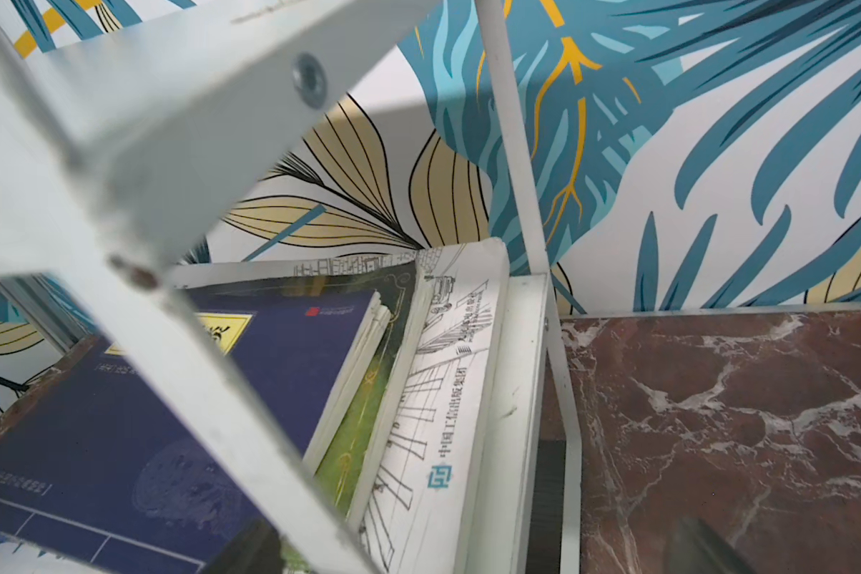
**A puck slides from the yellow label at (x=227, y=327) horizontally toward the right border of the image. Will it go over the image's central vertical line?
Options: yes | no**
yes

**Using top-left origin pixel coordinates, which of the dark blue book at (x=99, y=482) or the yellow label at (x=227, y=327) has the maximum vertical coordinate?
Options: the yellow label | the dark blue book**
the dark blue book

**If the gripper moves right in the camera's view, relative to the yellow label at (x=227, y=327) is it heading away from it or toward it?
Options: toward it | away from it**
away from it

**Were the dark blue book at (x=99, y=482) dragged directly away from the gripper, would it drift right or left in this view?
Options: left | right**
left

